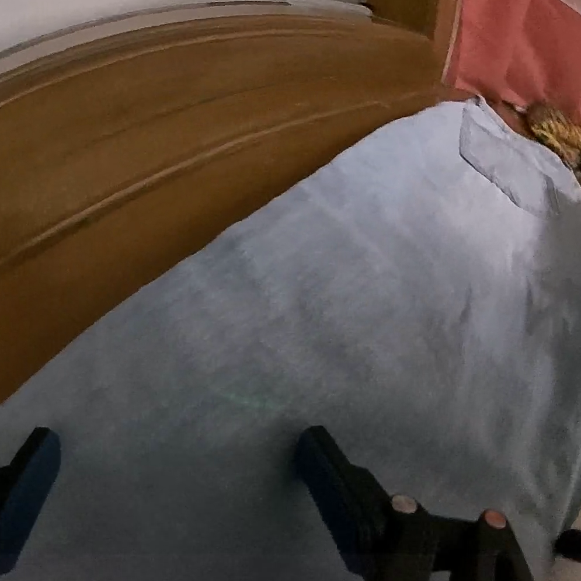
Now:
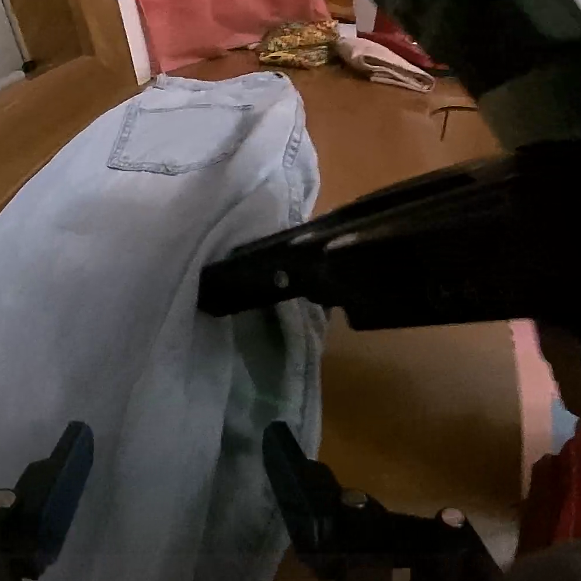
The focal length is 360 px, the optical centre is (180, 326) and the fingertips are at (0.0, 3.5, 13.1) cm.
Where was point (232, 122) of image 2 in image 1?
[547, 187]
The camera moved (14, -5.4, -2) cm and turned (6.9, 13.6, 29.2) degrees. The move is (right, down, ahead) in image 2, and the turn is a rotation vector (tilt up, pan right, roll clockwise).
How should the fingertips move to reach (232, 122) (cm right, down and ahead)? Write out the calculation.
Same point in image 1: (547, 187)
Lens distortion: too large to triangulate
Estimated depth: about 28.0 cm
Right of the camera: about 4.6 cm
Down from the camera: about -18.1 cm
Offset = (right, down, depth) - fingertips = (4.6, -18.1, 28.0) - (0.0, 3.5, 13.1) = (4.6, -21.6, 14.9) cm
Between the fingers? no
